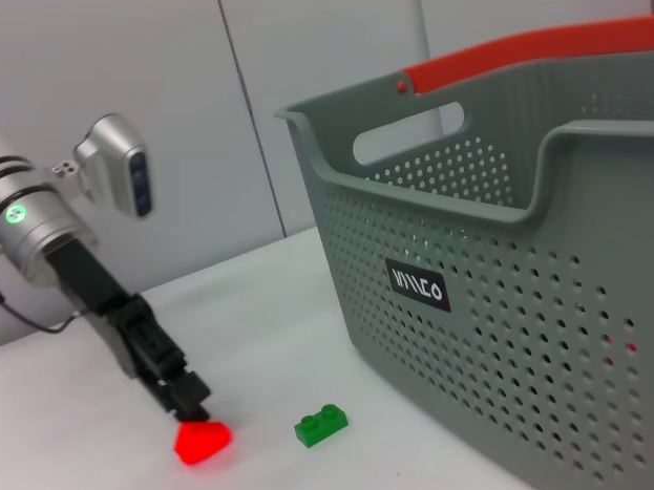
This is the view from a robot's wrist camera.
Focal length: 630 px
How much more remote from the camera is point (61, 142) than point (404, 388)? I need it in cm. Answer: It's 28.6 cm farther away.
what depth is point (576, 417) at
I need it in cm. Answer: Its depth is about 27.4 cm.
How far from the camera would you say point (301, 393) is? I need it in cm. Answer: Around 46.8 cm.
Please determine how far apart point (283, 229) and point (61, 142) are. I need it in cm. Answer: It's about 27.9 cm.
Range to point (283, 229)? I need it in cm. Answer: Its depth is about 82.5 cm.
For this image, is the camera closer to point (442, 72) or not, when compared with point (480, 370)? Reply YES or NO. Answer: NO.
